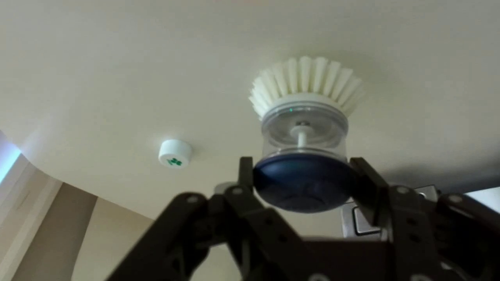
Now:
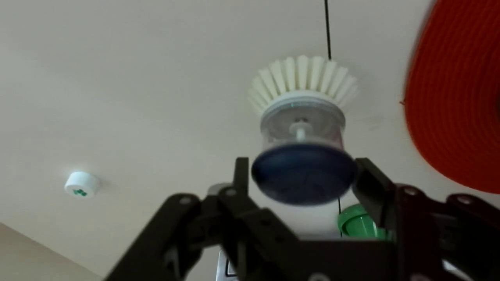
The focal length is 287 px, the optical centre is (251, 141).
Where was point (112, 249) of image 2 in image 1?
hidden
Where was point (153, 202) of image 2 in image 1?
hidden
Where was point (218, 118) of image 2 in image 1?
[312, 18]
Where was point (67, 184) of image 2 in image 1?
[160, 154]
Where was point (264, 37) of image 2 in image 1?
out of view
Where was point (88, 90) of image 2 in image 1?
[144, 28]
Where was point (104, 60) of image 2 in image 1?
out of view
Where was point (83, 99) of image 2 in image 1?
[143, 43]
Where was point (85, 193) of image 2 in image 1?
[179, 162]
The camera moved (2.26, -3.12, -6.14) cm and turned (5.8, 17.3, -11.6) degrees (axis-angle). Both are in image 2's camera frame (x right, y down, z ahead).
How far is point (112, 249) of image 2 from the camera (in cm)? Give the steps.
Same point in image 1: hidden, so can't triangulate
Depth by eye ≈ 45.5 cm
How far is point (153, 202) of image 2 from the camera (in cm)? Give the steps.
Same point in image 1: hidden, so can't triangulate
Depth by eye ≈ 34.1 cm
